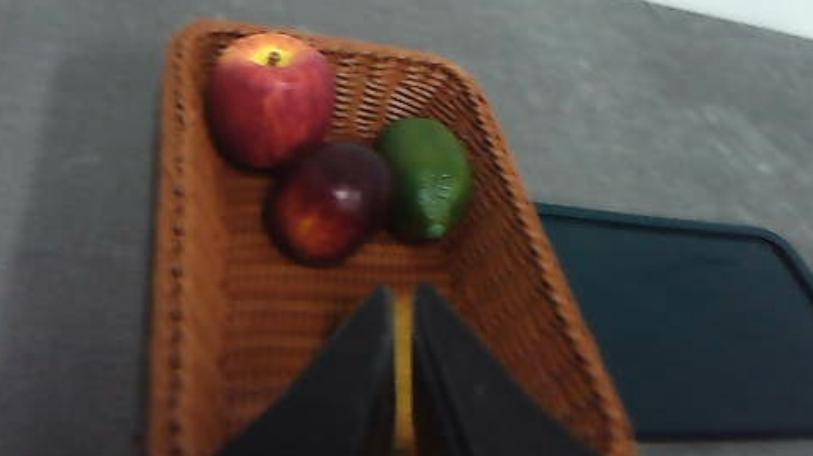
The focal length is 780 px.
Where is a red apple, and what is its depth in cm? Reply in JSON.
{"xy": [268, 96], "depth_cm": 40.4}
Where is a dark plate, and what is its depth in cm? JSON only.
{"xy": [709, 319], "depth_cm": 49.6}
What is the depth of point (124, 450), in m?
0.315
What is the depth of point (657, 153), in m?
0.637
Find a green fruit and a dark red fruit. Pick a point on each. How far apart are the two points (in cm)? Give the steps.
Green fruit: at (426, 177), depth ≈ 41.8 cm
Dark red fruit: at (331, 199), depth ≈ 37.6 cm
Difference across the image ≈ 4.7 cm
Depth difference = 41.8 - 37.6 = 4.2 cm
Straight-line distance = √(difference across the image² + depth difference²) = √(4.7² + 4.2²) = 6.3 cm
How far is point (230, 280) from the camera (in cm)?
38.1
